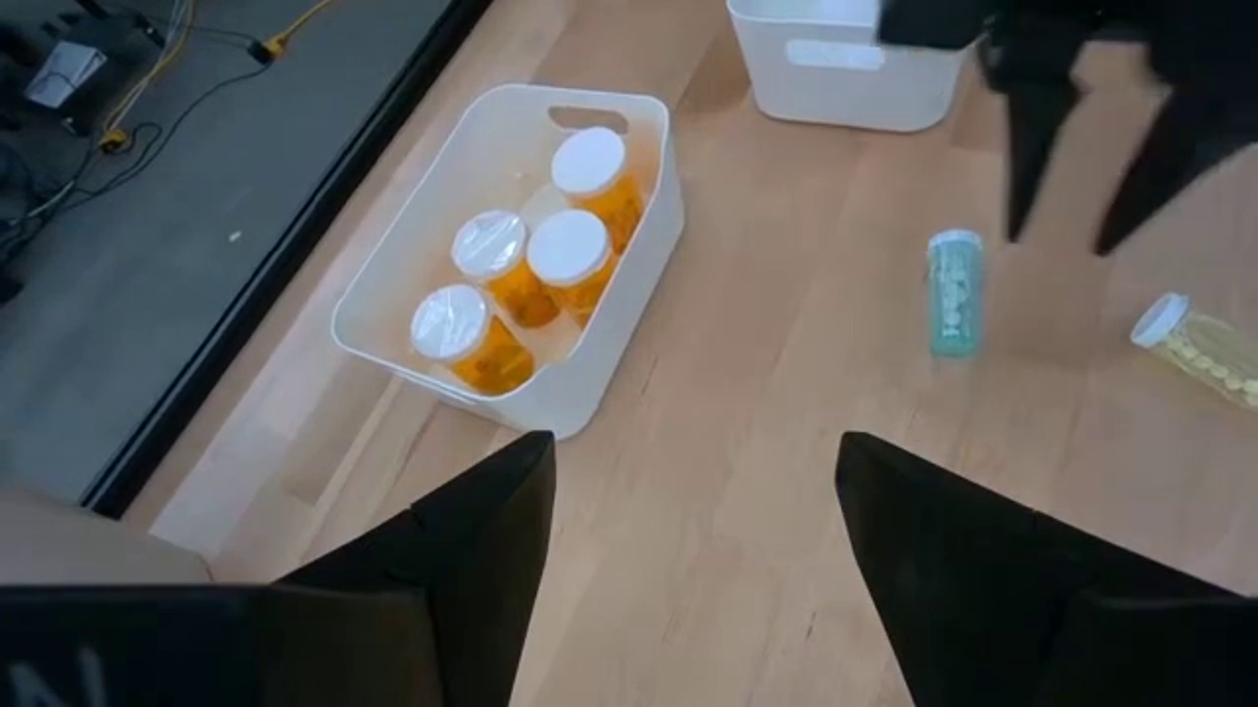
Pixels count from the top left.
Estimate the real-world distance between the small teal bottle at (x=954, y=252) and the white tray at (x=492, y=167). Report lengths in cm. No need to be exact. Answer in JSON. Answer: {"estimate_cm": 29}
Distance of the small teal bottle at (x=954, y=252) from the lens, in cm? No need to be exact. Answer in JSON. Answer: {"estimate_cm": 33}
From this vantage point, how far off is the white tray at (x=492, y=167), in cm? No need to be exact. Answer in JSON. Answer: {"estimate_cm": 43}
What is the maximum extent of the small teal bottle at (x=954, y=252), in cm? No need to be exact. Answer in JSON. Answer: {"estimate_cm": 7}
